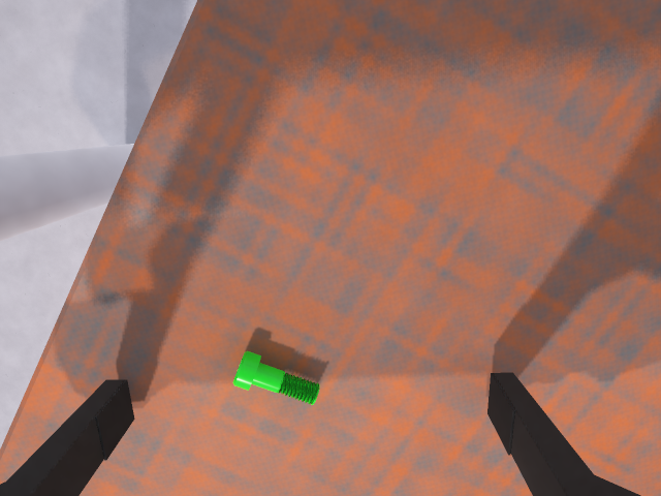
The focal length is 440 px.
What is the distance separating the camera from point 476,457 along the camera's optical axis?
128 millimetres

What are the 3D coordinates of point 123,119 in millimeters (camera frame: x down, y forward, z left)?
(-256, 868, 412)

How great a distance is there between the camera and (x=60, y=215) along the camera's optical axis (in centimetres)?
54.9

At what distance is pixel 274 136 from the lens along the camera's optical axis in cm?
10.3

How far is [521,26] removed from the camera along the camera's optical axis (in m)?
0.097

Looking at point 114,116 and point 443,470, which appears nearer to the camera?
point 443,470

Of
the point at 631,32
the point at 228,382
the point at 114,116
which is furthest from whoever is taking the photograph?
the point at 114,116

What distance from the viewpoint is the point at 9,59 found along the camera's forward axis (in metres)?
0.837

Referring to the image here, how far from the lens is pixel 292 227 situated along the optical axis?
109 mm

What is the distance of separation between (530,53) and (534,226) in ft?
0.133

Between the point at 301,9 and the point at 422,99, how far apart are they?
3.4 centimetres

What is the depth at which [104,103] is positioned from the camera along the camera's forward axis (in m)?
0.860

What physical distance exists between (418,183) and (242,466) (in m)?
0.096

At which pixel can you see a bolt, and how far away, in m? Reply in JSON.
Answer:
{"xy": [274, 379], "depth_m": 0.113}

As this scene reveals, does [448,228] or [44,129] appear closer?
[448,228]

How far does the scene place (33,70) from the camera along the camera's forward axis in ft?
2.765

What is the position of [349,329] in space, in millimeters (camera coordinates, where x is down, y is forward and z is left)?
(22, 117, -5)

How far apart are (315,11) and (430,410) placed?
0.107 m
